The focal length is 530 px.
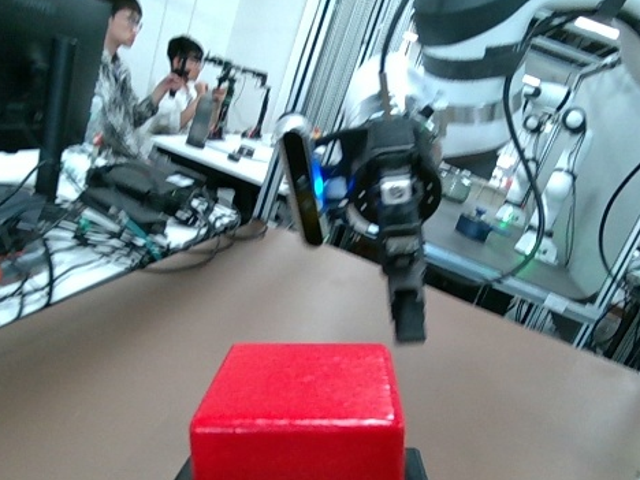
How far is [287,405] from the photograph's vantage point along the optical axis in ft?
0.42

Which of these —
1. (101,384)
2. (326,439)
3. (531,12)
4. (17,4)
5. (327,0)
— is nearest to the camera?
(326,439)

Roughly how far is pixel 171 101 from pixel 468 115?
8.266 ft

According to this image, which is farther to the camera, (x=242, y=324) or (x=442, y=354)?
(x=442, y=354)

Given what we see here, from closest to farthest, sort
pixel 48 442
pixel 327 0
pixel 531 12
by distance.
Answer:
pixel 531 12
pixel 48 442
pixel 327 0

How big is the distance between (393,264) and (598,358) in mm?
1248

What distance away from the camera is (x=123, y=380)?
0.64m

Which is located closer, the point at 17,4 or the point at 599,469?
the point at 599,469

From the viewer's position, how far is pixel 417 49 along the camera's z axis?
51.1 cm

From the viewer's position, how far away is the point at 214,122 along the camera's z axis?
2.49 meters

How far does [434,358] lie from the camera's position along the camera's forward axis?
101.1cm

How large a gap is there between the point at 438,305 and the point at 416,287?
3.235ft

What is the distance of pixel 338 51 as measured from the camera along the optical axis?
148.5 centimetres

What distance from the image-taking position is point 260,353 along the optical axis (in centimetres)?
15.8

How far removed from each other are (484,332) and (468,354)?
19.5 centimetres

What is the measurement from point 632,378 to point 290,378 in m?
1.46

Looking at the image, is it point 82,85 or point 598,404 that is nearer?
point 598,404

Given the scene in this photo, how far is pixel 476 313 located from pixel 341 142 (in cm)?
109.9

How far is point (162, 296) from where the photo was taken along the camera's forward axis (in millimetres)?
882

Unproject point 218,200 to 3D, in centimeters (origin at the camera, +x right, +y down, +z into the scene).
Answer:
(-28.8, -11.0, 152.9)

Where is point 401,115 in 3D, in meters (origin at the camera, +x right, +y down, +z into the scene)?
(0.061, -0.092, 0.399)

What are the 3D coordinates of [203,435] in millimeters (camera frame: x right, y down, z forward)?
(-27, 46, 121)

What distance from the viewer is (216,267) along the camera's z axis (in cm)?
108.9
